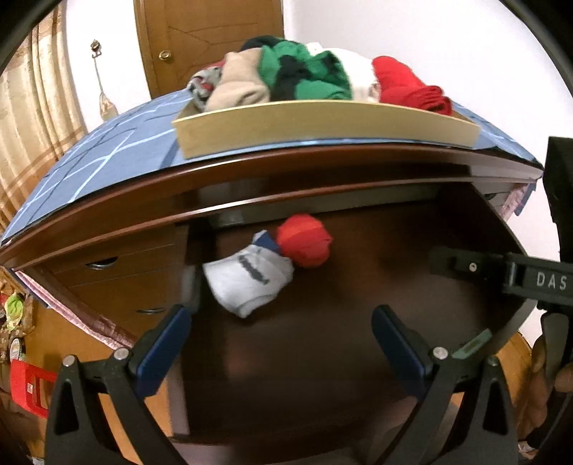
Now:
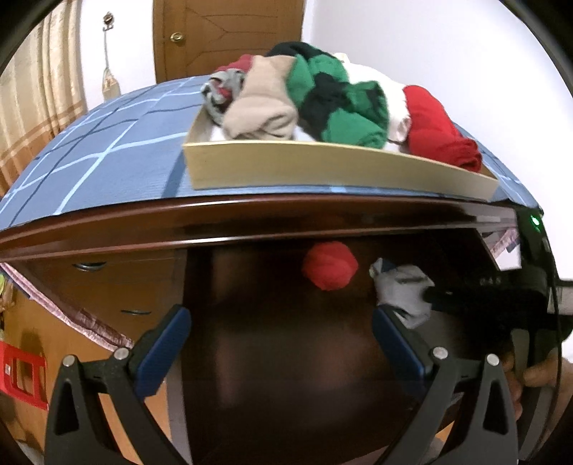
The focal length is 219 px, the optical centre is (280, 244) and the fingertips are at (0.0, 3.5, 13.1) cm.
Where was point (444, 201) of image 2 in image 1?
[422, 147]
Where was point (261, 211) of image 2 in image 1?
[245, 171]
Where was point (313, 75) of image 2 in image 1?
[278, 58]
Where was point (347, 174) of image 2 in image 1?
[315, 128]
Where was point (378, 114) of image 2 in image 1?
[337, 78]
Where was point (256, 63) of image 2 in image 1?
[229, 58]
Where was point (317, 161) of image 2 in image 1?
[285, 118]
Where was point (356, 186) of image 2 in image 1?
[327, 138]
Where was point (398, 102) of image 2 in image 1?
[365, 72]
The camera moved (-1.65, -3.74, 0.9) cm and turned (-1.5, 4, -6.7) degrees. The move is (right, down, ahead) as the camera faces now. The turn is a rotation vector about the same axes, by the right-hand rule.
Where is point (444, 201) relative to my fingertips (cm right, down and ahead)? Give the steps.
Match in image 1: (422, 147)
Lens distortion: too large to triangulate
Depth by eye: about 14.6 cm
Right of the camera: about 14.0 cm
Down from the camera: about -3.7 cm
Offset = (right, down, depth) - fingertips = (14.0, -3.7, 14.6) - (0.0, 3.5, 13.1) = (14.0, -7.2, 1.5) cm
Between the fingers? no
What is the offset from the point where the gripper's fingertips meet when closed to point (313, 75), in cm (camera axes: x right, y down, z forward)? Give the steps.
Match in image 1: (278, 58)
Lens distortion: significant, but it mostly cancels in the depth
Without the rotation = (278, 58) rotated by (1.5, -4, 6.7) degrees = (285, 48)
Disparity in x = 285 - 313 = -28 px
Pixels from centre = 285 - 280 = 5 px
Depth = (focal length * move right - pixels from centre * move ahead) / disparity = (219 * (-1.65) - 5 * 0.9) / (-28) = (-361.35 - 4.5) / (-28) = -365.85 / (-28) = 13.1 cm
Right of the camera: about 2.6 cm
Down from the camera: about -13.1 cm
Offset = (right, down, depth) - fingertips = (2.6, -13.1, 13.1) - (0.0, 3.5, 13.1) = (2.6, -16.6, 0.0) cm
Between the fingers? no
